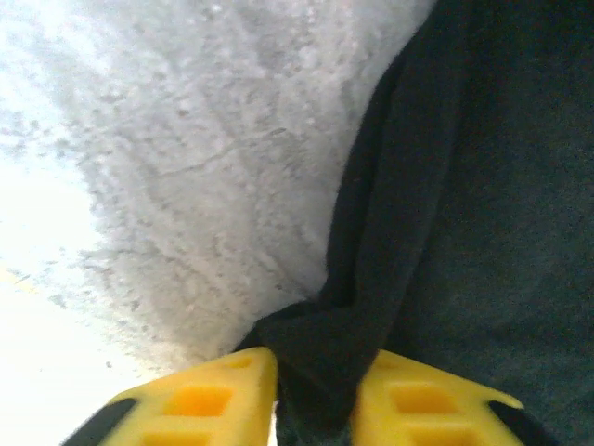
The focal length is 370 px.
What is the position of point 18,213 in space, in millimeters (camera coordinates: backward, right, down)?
(-67, -52, -2)

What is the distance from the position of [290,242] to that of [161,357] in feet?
0.138

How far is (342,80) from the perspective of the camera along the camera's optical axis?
0.230ft

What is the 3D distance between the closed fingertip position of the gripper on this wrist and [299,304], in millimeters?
16

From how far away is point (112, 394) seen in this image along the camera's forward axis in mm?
89

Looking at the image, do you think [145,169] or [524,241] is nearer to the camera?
[145,169]

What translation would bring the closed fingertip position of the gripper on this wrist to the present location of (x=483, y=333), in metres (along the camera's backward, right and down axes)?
(-0.003, 0.047, -0.006)

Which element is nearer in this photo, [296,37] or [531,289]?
[296,37]

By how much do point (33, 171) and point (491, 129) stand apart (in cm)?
9.0

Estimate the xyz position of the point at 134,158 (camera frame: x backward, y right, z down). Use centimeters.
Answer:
(-6.7, -3.1, -1.2)

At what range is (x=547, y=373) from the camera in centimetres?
10.5

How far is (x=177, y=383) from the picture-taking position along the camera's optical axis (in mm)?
69

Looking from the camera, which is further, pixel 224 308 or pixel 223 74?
pixel 224 308

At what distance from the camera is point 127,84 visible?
0.062 m

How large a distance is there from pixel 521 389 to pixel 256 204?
97 mm

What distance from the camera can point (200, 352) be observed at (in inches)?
3.52

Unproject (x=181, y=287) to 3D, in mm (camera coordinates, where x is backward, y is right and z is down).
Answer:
(-81, -27, 14)

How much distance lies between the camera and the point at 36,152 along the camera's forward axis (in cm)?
6.3

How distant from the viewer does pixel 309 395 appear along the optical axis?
0.239ft

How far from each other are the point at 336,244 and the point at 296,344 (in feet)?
0.075

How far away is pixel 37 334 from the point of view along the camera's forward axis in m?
0.077

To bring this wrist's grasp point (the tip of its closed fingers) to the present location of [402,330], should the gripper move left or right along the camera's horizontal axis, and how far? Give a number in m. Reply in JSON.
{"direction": "right", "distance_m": 0.024}

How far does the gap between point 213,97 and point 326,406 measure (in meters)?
0.063
